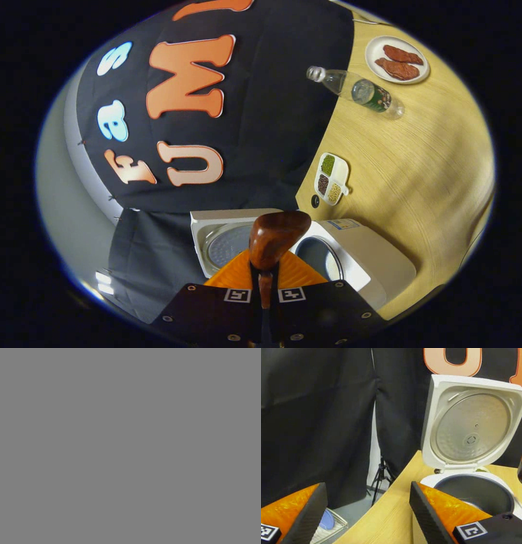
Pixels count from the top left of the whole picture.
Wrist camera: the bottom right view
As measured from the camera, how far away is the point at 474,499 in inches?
16.90

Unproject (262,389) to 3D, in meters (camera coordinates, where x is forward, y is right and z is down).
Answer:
(0.376, -0.373, -0.175)

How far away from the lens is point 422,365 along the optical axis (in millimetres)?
803

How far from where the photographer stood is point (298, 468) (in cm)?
61.9

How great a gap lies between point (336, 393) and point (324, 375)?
4.79 inches

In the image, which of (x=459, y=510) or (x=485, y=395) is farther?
(x=485, y=395)

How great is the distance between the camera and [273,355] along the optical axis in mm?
364

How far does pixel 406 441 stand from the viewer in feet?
3.652

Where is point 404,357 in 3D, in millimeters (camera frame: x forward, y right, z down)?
(824, 83, -539)

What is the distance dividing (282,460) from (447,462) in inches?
21.04

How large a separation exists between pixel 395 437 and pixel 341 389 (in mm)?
509

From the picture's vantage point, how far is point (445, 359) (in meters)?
0.700

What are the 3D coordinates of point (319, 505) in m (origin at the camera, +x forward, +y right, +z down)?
(0.128, -0.057, 0.059)

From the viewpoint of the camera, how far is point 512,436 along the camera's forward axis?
35.4cm

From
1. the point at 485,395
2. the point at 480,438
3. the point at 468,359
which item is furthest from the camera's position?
the point at 468,359

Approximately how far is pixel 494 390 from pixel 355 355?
70.5 centimetres

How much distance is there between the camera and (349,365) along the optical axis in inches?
28.45

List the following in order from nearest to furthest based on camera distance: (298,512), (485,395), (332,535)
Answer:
1. (298,512)
2. (485,395)
3. (332,535)

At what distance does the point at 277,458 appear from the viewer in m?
0.508

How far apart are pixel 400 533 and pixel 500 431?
378 mm

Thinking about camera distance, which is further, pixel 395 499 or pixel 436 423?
pixel 395 499

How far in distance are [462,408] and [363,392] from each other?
2.206 feet

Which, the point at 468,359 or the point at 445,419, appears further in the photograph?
the point at 468,359
